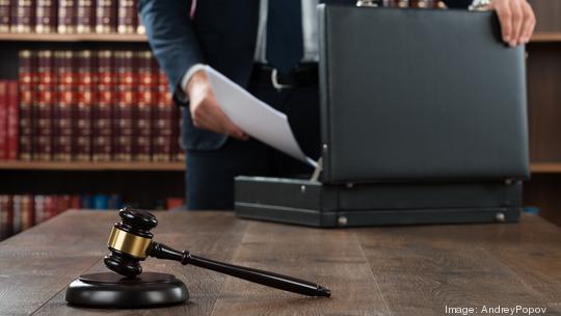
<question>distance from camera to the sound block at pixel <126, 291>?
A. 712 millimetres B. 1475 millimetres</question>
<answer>B</answer>
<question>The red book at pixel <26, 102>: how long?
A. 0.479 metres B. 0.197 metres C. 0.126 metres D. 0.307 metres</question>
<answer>D</answer>
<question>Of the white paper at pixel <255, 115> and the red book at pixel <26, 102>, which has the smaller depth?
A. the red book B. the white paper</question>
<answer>B</answer>
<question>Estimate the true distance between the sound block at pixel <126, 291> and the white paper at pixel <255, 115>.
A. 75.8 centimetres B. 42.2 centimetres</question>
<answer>A</answer>
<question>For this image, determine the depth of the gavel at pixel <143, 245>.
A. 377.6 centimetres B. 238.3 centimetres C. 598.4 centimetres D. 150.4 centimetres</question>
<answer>D</answer>
